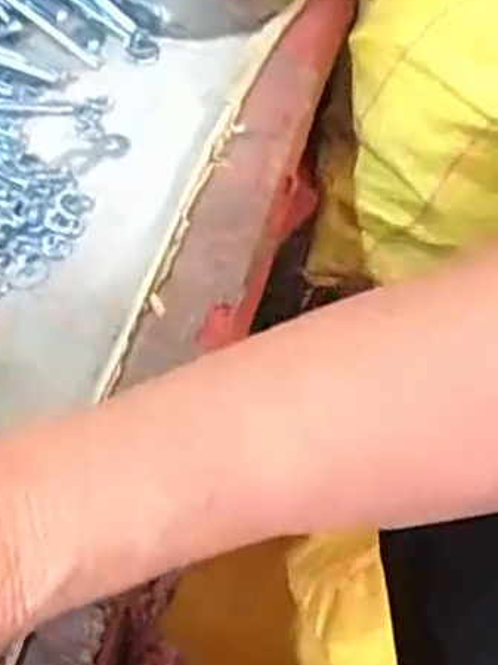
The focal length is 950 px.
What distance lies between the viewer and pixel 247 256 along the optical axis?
0.438 metres

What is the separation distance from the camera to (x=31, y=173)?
0.453 metres

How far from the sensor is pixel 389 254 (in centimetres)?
59.3

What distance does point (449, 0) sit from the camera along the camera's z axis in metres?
0.523

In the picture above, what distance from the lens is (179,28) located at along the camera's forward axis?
1.730ft

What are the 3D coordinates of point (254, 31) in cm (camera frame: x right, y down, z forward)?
(0.4, -16.3, 52.8)

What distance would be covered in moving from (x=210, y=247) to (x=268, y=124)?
0.091m

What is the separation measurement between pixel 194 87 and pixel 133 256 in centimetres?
12.4

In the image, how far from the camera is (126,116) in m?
0.488

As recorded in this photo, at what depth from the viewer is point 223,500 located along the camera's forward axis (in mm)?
285

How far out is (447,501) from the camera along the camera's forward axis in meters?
0.313

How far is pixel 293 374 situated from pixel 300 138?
0.224 meters

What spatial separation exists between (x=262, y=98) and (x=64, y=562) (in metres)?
0.297

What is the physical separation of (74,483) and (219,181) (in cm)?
21.5

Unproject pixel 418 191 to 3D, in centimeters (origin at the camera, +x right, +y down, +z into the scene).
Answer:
(10.2, -8.4, 57.3)

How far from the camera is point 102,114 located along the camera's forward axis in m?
0.487

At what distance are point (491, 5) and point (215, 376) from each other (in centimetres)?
30.8

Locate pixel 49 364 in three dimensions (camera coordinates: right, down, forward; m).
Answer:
(-0.080, 0.013, 0.391)
